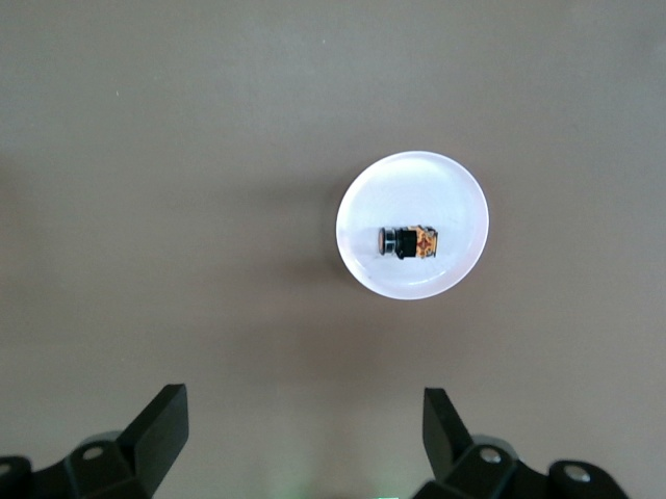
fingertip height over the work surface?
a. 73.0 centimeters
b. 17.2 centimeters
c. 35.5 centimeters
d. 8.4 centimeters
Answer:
c
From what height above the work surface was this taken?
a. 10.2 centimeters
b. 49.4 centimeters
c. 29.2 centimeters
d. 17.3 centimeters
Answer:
b
